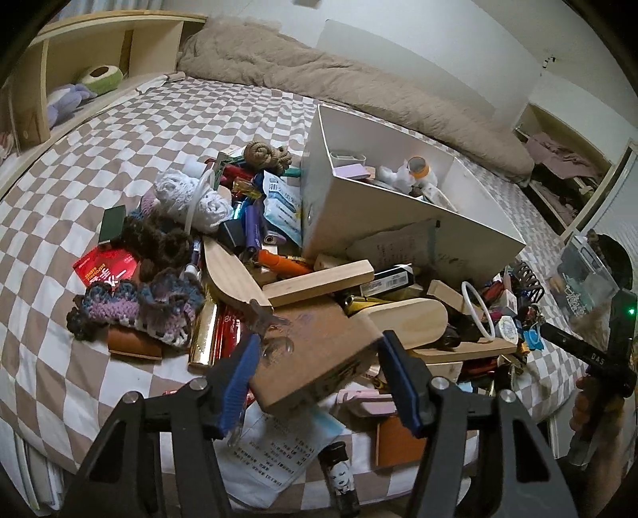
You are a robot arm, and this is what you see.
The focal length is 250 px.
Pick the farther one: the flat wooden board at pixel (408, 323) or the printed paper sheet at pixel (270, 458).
flat wooden board
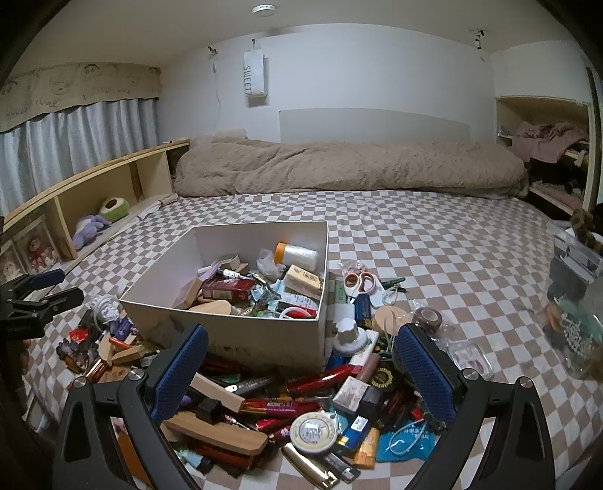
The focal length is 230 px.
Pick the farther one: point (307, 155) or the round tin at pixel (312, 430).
point (307, 155)
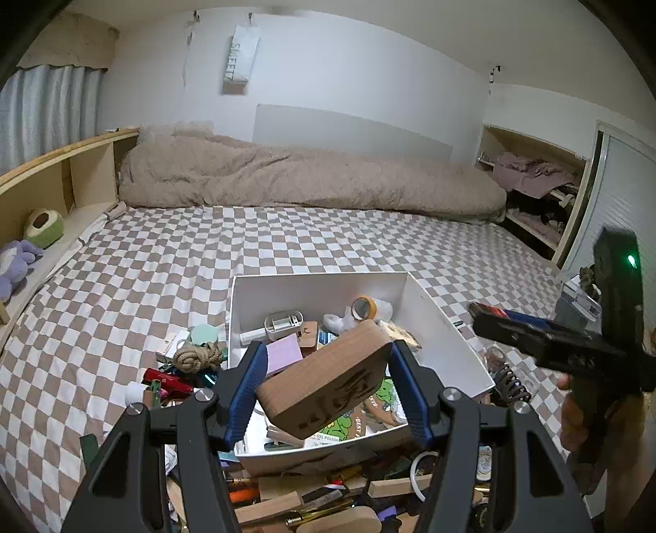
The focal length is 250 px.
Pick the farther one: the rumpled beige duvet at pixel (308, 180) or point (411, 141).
point (411, 141)
